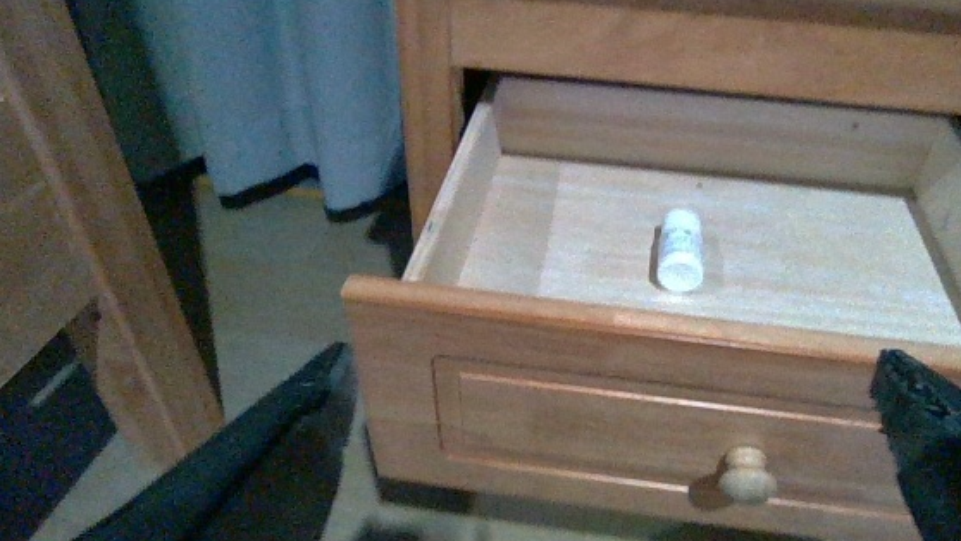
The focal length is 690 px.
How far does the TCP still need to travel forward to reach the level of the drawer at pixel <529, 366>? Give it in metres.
Around 0.151 metres
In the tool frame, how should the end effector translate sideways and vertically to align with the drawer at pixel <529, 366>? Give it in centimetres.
1.8 centimetres left / 13.1 centimetres down
